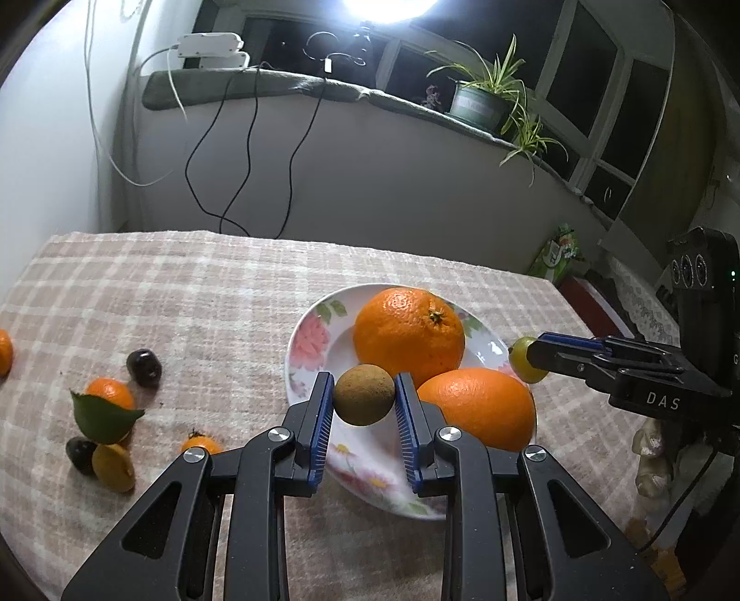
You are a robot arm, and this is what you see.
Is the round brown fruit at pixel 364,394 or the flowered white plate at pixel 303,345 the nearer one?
round brown fruit
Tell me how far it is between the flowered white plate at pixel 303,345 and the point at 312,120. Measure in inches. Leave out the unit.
17.4
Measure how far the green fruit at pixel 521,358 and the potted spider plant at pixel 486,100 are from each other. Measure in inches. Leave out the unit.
25.6
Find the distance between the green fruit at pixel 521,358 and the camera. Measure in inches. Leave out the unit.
6.6
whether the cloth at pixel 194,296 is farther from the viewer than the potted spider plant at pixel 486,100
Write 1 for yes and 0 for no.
0
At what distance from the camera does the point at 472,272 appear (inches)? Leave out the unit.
14.8
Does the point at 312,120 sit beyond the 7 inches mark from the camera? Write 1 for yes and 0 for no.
1
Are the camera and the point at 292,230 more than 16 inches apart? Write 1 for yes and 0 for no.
1
